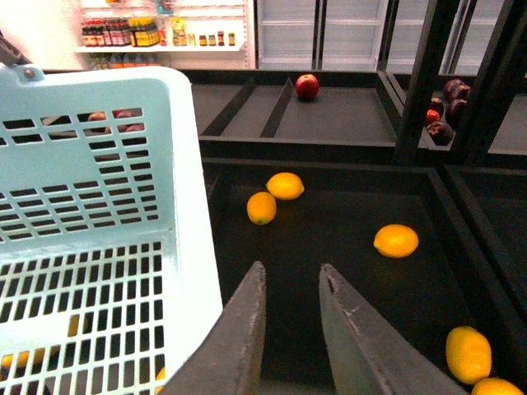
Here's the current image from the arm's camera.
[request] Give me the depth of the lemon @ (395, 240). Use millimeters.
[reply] 649 millimeters
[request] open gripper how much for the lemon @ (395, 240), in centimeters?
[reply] 8.8 centimeters
